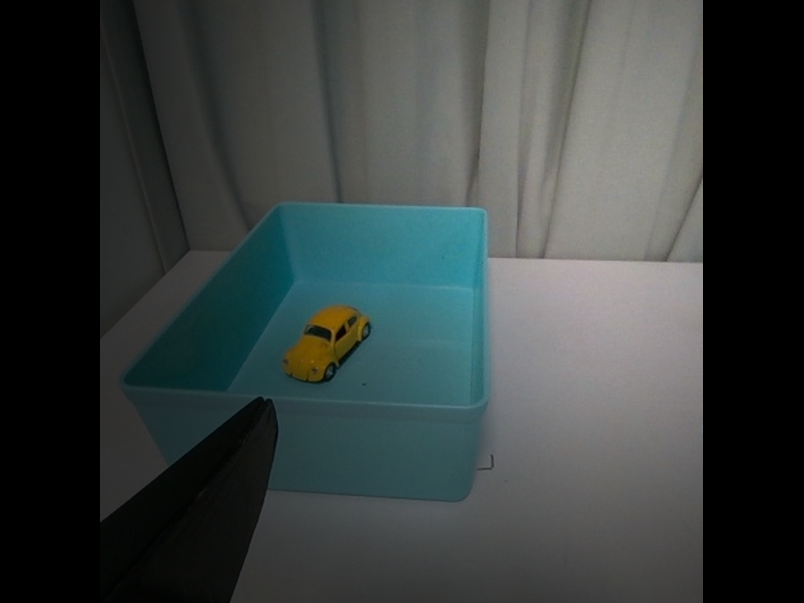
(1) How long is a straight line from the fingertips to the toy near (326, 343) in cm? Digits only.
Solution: 38.9
